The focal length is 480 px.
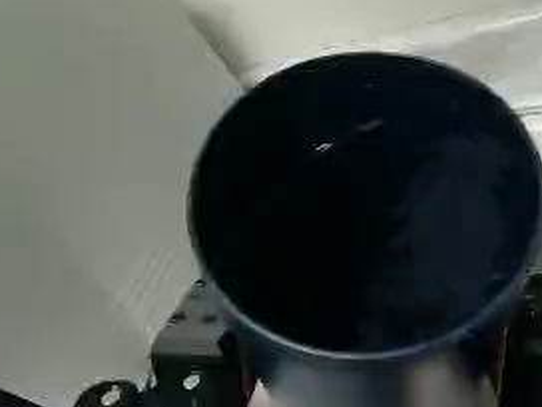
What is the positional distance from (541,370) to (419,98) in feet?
0.26

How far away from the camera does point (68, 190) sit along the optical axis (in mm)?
403

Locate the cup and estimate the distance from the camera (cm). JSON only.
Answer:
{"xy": [373, 212], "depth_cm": 16.3}

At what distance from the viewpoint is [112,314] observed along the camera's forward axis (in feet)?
1.40

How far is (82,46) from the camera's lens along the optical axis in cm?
41.3

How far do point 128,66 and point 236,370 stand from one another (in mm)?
365

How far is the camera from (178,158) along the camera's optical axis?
48.6cm

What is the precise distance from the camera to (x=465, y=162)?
0.13 metres

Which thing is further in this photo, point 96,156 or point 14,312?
point 96,156

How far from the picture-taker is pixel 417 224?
156mm

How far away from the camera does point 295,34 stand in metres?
0.54

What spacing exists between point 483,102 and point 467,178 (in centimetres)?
2.8

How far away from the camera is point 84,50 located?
414 mm

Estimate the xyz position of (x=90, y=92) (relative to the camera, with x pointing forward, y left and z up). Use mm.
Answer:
(418, 143, 91)

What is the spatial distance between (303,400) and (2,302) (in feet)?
1.05

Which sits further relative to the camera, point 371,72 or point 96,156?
point 96,156

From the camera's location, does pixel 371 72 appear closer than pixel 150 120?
Yes

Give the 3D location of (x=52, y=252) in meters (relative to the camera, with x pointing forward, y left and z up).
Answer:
(0.392, 0.156, -0.034)
